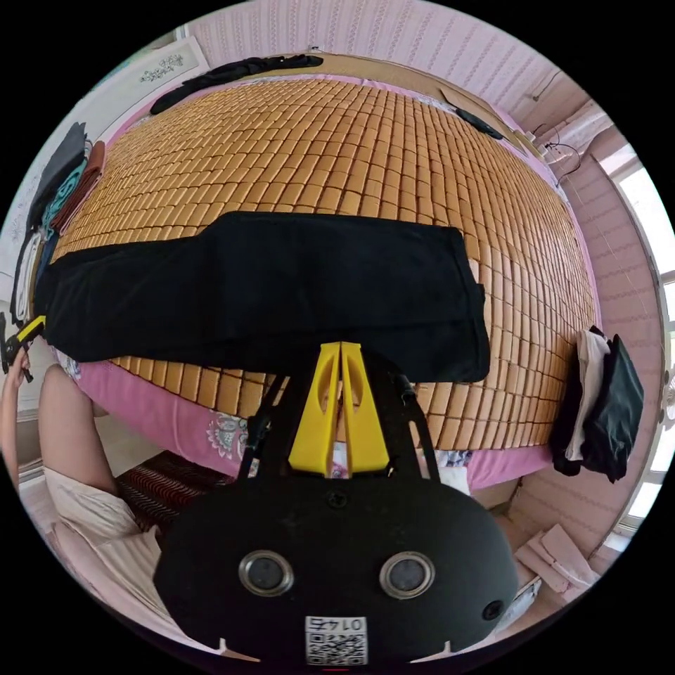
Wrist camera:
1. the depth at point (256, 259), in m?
0.164 m.
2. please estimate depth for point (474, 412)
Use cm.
17.7 cm.
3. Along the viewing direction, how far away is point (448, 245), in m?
0.183 m.
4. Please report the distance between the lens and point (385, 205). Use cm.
18.4 cm.
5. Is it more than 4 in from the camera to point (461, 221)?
Yes.
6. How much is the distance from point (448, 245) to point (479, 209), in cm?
12.2 cm.
